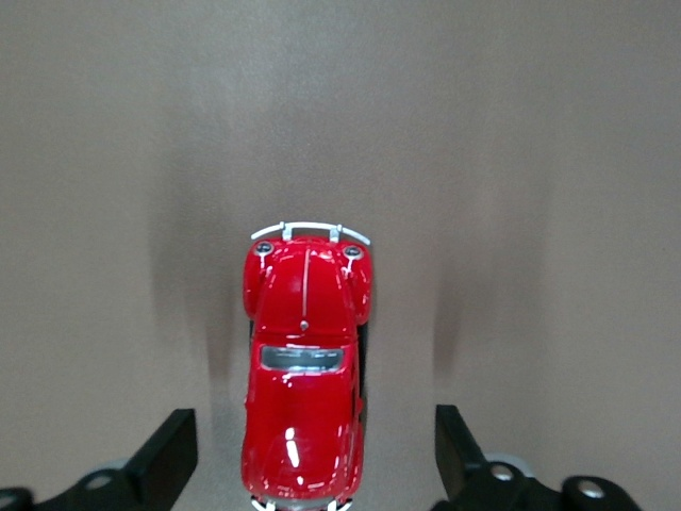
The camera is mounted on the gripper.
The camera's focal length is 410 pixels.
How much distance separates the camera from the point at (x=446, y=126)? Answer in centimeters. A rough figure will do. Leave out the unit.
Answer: 15
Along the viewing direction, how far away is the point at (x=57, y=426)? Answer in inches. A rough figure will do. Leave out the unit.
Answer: 6
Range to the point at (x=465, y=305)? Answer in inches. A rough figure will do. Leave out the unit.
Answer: 6
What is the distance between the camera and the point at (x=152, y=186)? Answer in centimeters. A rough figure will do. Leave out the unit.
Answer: 15
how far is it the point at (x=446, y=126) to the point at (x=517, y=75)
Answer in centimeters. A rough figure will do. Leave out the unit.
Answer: 3
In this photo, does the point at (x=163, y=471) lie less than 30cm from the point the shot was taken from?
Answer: yes
